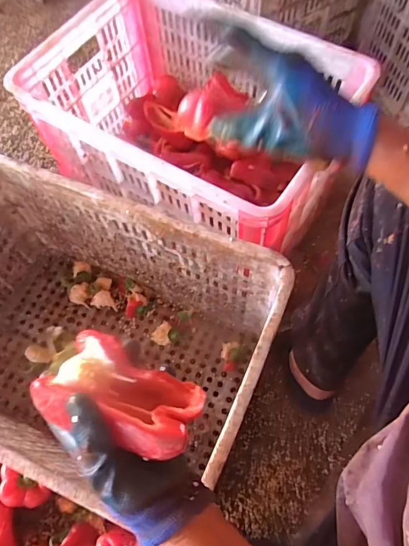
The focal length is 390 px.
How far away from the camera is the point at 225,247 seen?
1.725ft

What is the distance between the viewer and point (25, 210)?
2.351 feet

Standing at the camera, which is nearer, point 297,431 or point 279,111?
point 279,111

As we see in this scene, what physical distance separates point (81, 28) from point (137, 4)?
0.474ft

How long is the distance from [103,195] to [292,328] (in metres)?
0.364

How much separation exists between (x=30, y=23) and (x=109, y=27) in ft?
1.902

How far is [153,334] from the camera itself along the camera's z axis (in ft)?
2.368

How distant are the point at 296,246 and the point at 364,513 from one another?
0.553 meters

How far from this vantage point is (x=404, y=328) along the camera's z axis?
1.337 ft

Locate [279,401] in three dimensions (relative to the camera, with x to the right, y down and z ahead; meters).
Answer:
(0.135, 0.232, 0.686)

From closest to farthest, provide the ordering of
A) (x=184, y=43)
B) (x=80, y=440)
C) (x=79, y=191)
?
(x=80, y=440) → (x=79, y=191) → (x=184, y=43)

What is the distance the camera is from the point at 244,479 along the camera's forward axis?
2.071 feet

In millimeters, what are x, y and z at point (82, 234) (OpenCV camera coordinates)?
(-211, -65, 693)

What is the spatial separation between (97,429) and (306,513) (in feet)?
1.575

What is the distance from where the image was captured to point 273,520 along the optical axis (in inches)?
23.65

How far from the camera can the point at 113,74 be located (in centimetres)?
86.1

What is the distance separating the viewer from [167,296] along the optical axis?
2.528 ft

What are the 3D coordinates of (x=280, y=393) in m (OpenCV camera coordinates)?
(0.138, 0.219, 0.692)

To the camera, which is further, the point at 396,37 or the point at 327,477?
the point at 396,37

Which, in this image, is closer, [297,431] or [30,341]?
[297,431]

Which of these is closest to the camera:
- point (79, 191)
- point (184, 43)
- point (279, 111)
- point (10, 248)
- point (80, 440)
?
point (80, 440)

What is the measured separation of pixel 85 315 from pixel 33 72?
0.429m

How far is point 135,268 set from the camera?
28.52 inches
